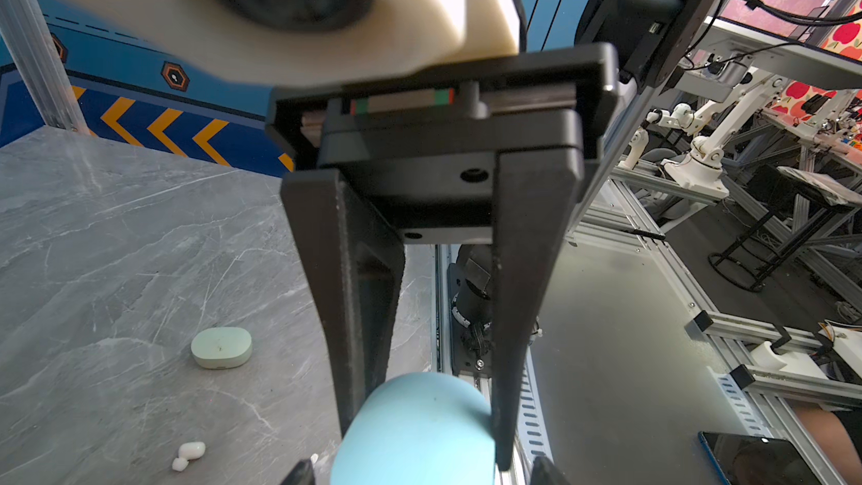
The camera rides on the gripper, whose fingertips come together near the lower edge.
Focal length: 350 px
The lateral and vertical move bringing the gripper in line with the pale blue oval charging case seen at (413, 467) is 3 mm left and 11 mm up.
